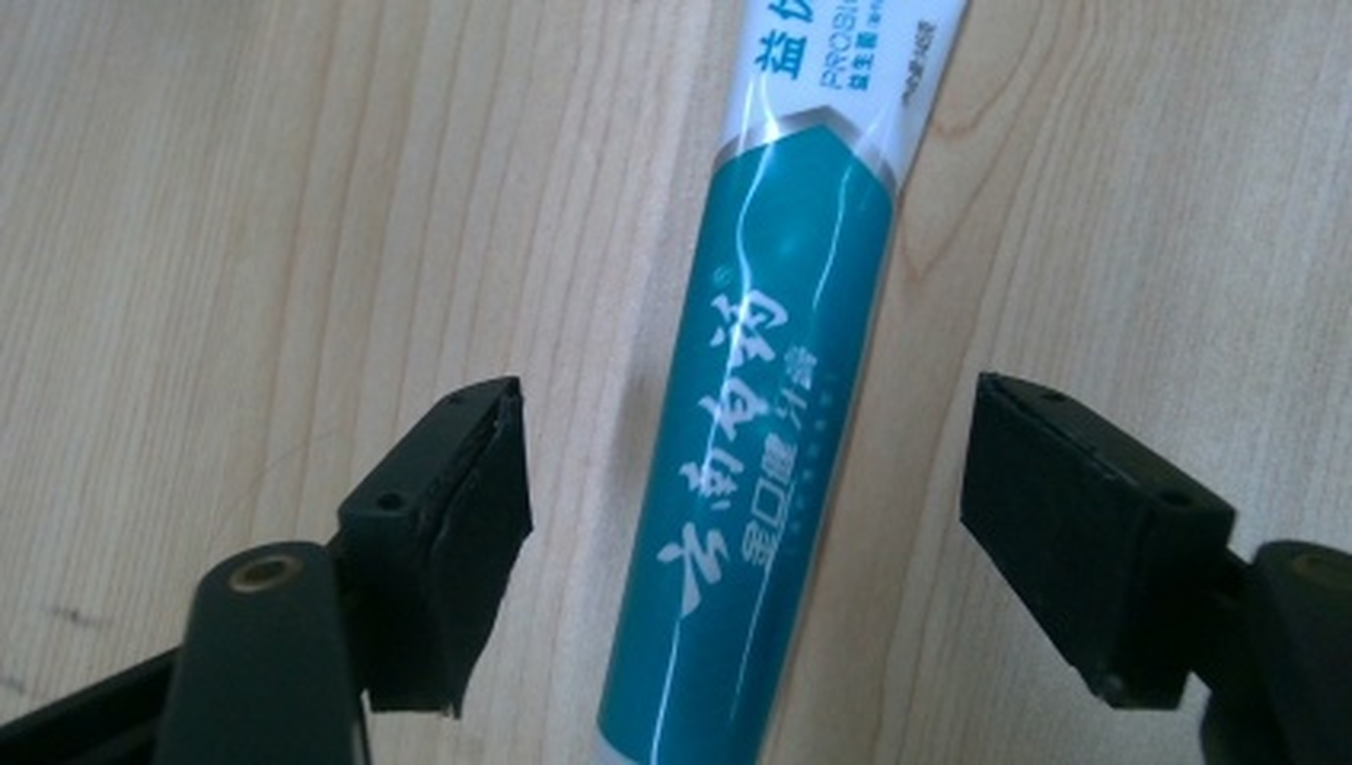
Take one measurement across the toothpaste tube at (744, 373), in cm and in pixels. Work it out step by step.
True size ≈ 3.1 cm
Edge pixels: (675, 359), (853, 397)
Apparent size = √((853 - 675)² + (397 - 359)²) = 182 px
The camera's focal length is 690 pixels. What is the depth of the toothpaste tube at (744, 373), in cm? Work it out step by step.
Distance from the camera = focal length × true size / apparent size = 690 × 3.1 / 182 = 11.8 cm
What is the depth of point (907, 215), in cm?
13.2
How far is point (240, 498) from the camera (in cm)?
15.5
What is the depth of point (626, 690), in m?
0.11
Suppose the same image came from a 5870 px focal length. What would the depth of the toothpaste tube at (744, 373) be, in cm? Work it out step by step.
Distance from the camera = focal length × true size / apparent size = 5870 × 3.1 / 182 = 100.0 cm
